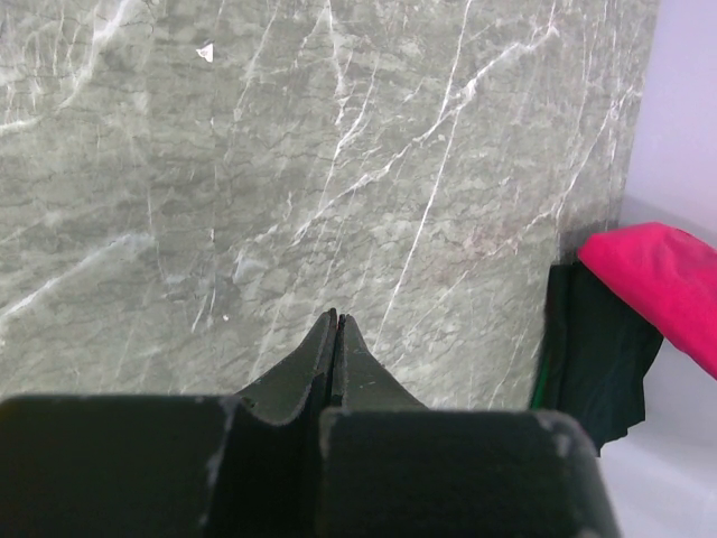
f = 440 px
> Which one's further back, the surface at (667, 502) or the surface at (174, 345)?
the surface at (667, 502)
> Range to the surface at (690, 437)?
approx. 62.0 cm
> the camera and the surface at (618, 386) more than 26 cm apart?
yes
